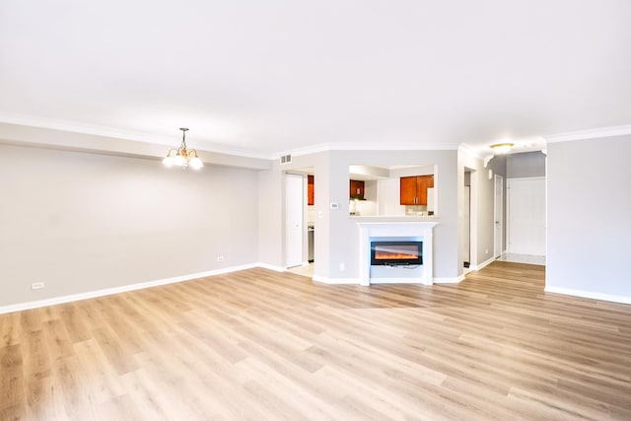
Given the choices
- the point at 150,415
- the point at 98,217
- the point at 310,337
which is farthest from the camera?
the point at 98,217

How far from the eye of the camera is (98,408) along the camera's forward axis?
2.16 m

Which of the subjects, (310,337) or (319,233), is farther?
(319,233)

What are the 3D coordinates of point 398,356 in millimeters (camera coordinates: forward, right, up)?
(2867, 796, -1394)

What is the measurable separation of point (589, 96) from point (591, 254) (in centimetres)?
273

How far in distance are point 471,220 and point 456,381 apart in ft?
15.7

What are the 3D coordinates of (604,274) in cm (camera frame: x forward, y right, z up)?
(444, 428, -95)

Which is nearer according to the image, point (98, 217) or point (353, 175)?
point (98, 217)

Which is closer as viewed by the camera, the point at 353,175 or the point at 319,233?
the point at 319,233

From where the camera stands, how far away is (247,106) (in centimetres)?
339

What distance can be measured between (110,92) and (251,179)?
3904 millimetres

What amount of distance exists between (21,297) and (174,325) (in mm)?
2410

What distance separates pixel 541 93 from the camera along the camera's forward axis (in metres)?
2.97

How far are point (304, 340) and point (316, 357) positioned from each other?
38 cm

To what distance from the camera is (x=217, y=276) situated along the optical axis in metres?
6.02

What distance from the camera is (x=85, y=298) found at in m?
4.60

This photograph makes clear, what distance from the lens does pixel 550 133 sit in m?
4.60

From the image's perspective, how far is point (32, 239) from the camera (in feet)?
13.7

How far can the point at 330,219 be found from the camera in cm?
548

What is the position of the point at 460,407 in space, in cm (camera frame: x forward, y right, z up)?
(214, 104, -141)

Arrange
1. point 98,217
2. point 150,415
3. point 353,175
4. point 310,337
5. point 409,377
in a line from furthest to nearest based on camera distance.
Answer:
point 353,175 > point 98,217 > point 310,337 > point 409,377 > point 150,415

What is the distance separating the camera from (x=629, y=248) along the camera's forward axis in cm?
426

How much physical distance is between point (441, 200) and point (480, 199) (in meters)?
1.80
